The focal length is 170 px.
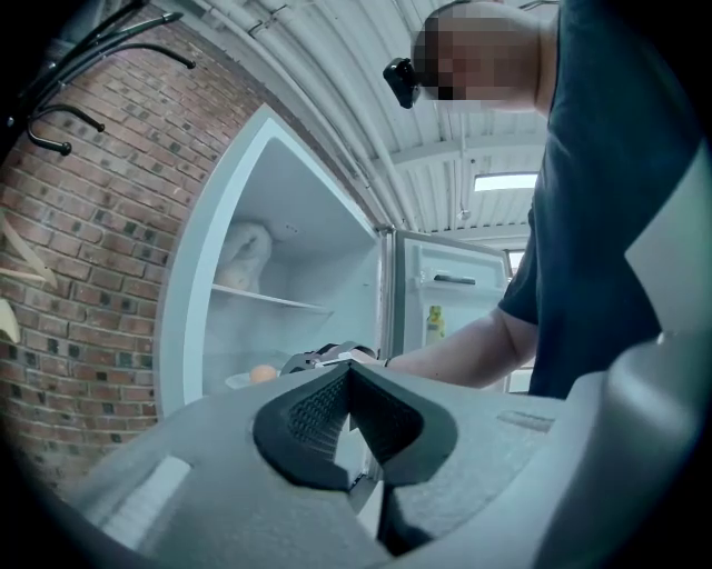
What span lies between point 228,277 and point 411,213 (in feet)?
7.027

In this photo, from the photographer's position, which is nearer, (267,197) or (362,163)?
(267,197)

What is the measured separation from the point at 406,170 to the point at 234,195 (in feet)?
7.096

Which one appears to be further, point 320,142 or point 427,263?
point 320,142

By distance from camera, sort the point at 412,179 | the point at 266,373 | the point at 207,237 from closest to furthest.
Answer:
1. the point at 207,237
2. the point at 266,373
3. the point at 412,179

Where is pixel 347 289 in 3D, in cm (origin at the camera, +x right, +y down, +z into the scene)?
(-2.6, 2.3, 54.9)

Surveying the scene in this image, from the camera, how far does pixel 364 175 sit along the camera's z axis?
4.809 feet

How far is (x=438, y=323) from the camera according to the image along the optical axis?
39.4 centimetres

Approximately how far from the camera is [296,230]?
0.453 m

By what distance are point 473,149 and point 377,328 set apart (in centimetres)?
182.9

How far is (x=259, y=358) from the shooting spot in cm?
56.6

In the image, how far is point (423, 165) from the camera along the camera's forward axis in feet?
4.739

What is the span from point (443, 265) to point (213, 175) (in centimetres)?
56.8

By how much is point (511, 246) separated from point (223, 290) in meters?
3.887

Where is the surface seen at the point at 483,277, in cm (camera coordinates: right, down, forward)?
(44.5, -1.8, 50.3)

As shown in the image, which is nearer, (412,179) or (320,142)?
(320,142)

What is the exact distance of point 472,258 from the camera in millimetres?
514

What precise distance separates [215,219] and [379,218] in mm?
2249

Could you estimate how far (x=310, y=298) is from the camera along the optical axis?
60.7cm

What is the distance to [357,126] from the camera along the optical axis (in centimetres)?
111.3

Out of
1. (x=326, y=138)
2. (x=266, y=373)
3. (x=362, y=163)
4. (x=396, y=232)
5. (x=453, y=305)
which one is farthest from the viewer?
(x=362, y=163)

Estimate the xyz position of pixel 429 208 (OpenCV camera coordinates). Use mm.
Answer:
(1160, -1162, 2371)

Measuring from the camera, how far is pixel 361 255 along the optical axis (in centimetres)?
55.2
